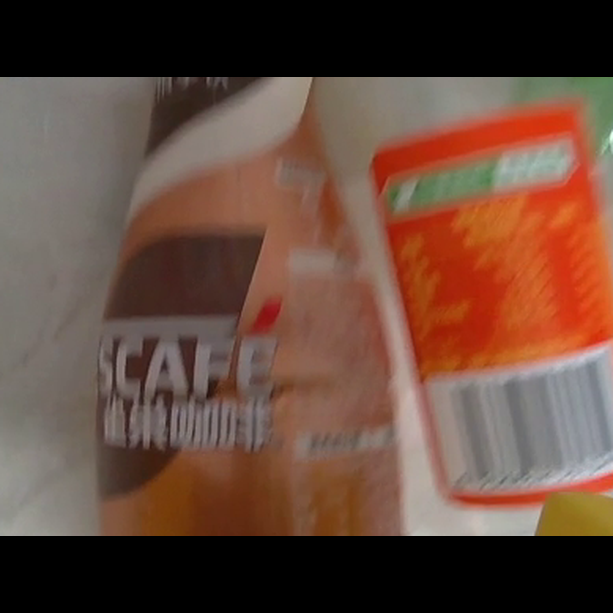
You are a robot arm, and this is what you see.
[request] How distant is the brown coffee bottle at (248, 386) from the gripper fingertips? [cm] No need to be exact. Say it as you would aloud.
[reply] two centimetres
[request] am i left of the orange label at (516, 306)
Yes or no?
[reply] yes
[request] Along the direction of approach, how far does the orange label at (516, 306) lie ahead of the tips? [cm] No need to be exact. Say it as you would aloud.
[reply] three centimetres
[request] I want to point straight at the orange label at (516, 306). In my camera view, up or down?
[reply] up
